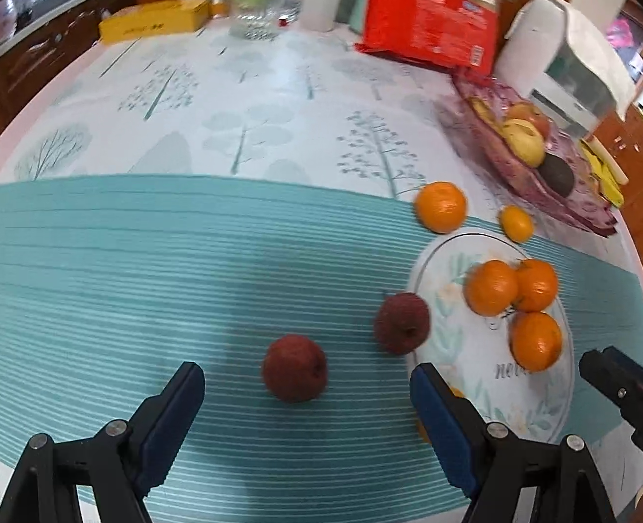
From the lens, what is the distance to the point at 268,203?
0.681ft

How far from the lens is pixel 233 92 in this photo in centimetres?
27.1

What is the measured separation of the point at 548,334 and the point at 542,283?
0.04 meters

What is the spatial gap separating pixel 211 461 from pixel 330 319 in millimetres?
105

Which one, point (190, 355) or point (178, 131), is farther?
point (178, 131)

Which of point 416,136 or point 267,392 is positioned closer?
point 267,392

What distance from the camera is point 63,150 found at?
196 millimetres

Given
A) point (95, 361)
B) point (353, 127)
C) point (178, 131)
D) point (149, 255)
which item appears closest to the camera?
point (95, 361)

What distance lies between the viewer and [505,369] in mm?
186

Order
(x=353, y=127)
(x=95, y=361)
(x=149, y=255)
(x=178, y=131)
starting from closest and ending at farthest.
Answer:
1. (x=95, y=361)
2. (x=149, y=255)
3. (x=178, y=131)
4. (x=353, y=127)

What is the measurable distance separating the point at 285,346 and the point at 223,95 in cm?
26.0

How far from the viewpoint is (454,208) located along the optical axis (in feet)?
0.68

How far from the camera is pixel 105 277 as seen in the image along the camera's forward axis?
15.5 cm

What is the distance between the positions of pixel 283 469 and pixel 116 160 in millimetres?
257

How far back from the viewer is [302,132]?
254mm

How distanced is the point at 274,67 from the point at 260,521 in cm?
42.5

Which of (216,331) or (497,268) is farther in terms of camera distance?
(497,268)

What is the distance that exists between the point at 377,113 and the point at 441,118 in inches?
3.91

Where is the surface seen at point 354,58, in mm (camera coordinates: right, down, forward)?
(54, -304, 379)

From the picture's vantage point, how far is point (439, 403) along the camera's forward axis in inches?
3.33

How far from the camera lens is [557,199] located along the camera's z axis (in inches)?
7.84

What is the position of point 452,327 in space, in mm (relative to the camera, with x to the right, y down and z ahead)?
(91, 44, 193)

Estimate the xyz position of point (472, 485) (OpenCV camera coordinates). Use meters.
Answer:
(0.040, 0.055, 0.054)
